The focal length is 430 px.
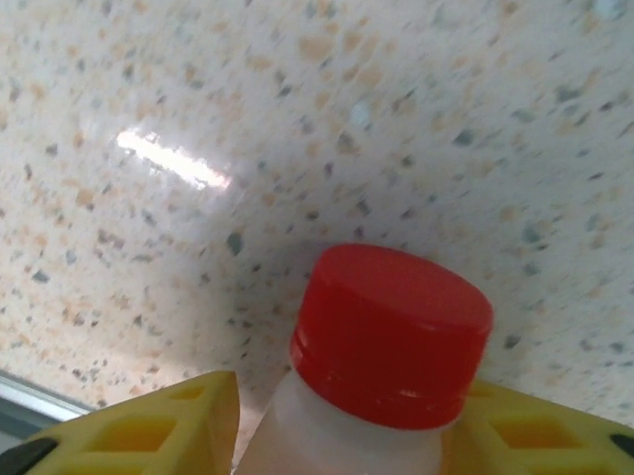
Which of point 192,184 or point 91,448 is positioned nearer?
point 91,448

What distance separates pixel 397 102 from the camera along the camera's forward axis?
75mm

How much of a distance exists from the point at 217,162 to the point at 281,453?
0.174 feet

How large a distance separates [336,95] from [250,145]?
0.02 meters

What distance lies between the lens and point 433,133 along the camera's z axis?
0.249 feet

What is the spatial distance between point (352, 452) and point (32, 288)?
82 millimetres

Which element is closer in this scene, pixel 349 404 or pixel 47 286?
pixel 349 404

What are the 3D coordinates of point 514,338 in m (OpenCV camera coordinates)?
(0.042, 0.021, 0.090)

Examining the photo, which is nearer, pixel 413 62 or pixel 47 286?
pixel 413 62

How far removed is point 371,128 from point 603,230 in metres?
0.05

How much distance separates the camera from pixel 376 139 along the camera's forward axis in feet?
0.26

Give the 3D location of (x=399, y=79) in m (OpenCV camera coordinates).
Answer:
(0.014, -0.027, 0.073)

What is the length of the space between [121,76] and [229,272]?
0.141 feet

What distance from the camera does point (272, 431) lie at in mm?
73

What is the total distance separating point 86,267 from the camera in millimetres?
96

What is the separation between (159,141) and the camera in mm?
83

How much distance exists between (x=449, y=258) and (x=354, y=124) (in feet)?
0.11

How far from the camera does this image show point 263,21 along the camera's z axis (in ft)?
0.24

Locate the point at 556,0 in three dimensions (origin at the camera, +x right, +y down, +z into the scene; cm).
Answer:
(3.7, -3.7, 6.6)

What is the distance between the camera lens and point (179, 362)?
104mm

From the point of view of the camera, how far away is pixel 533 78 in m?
0.07
